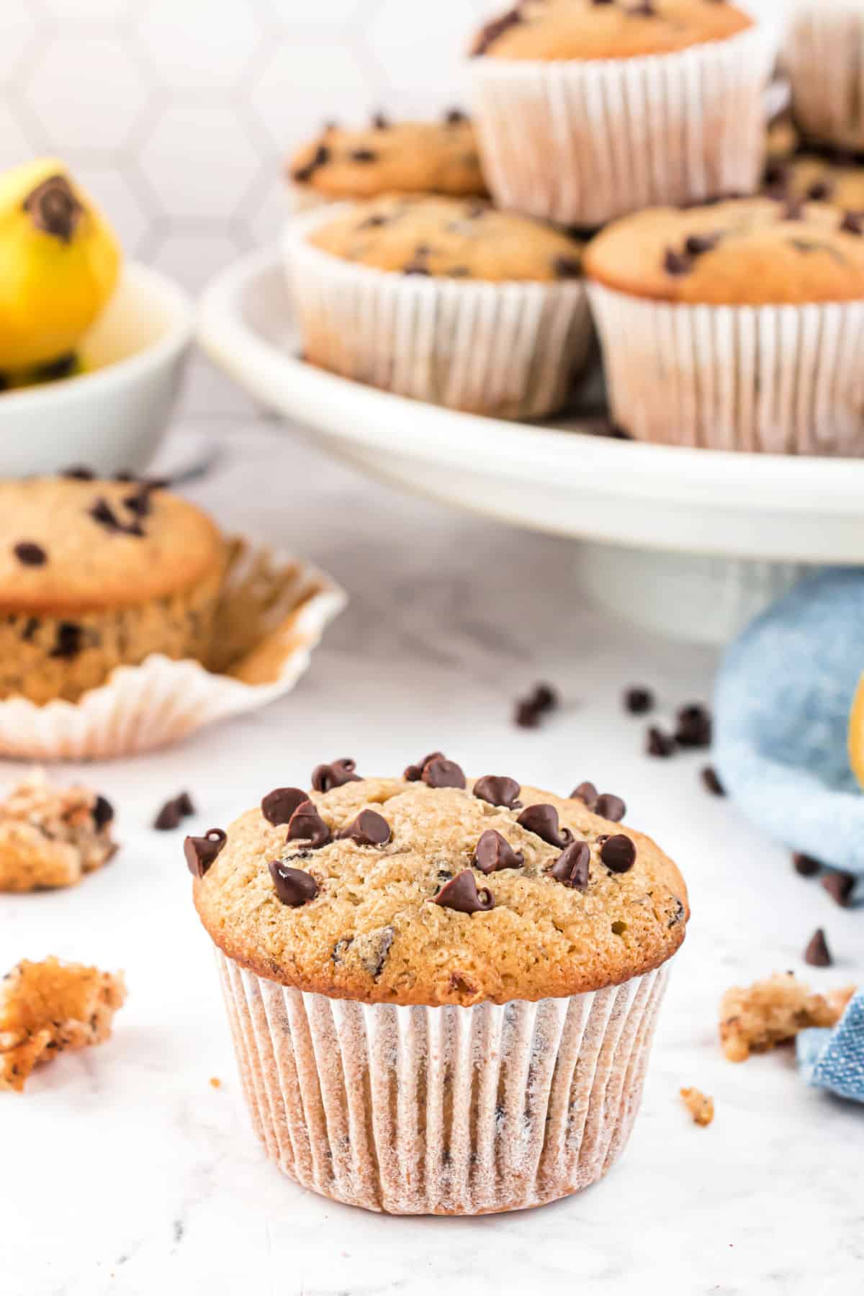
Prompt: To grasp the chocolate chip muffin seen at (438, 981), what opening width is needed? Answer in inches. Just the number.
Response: 2.9

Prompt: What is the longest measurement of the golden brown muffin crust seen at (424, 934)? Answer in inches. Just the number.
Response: 2.8

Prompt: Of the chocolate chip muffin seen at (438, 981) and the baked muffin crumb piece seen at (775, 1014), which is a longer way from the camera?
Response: baked muffin crumb piece

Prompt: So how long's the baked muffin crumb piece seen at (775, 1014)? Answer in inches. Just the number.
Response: 0.9

